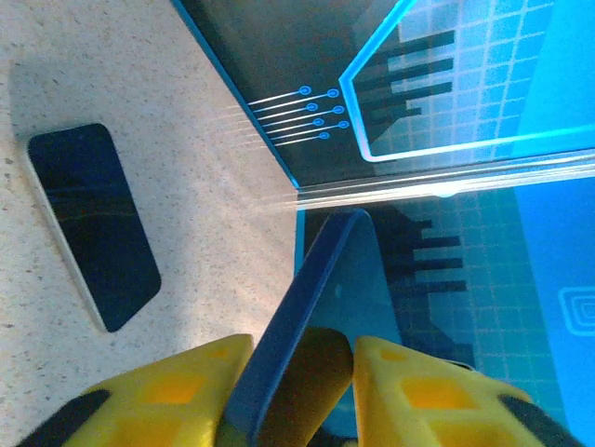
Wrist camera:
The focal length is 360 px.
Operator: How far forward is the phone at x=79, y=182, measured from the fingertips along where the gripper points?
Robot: 16.2 centimetres
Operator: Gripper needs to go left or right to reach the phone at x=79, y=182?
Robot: Left
